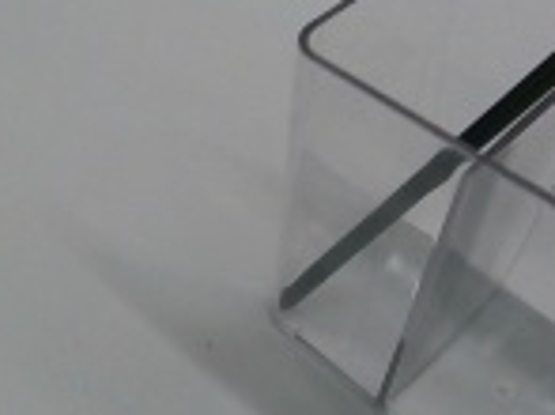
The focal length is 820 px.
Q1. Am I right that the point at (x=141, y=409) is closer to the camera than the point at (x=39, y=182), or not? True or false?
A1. True

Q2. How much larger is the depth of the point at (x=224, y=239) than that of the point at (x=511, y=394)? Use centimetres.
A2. About 7.2 cm

